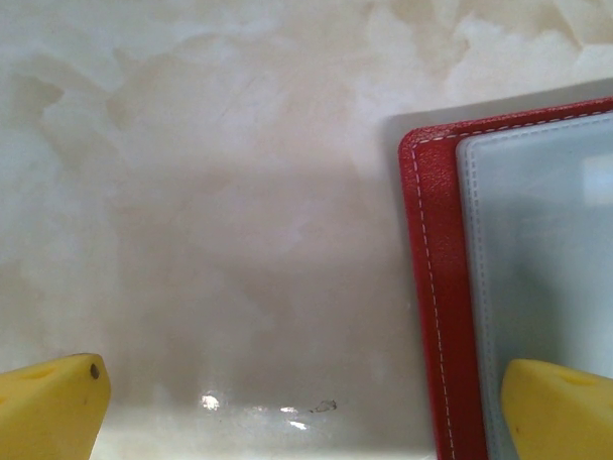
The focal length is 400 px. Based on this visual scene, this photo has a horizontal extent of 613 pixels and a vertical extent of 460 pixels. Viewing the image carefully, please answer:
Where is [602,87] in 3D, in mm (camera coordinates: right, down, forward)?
(72, -35, 96)

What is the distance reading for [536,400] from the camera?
0.082 m

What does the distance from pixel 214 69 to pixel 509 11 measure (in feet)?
0.240

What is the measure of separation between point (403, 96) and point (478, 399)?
0.259ft

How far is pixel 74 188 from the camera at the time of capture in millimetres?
102

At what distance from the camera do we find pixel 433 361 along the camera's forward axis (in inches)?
3.97

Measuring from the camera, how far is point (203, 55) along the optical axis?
9.8 cm

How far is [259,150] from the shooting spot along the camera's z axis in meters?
0.100

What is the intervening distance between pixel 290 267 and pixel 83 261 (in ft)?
0.180

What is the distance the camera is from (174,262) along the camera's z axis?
0.102 metres

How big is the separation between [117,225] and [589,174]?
0.115 m

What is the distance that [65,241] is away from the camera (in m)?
0.103

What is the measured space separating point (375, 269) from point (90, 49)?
0.091m

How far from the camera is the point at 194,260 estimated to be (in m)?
0.102

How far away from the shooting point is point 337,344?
10.3cm

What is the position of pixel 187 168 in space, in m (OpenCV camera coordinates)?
(-0.030, -0.015, 0.100)

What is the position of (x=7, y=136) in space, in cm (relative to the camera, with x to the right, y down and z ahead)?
(-7.8, -2.4, 10.1)

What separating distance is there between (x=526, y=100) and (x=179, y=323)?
10.4cm
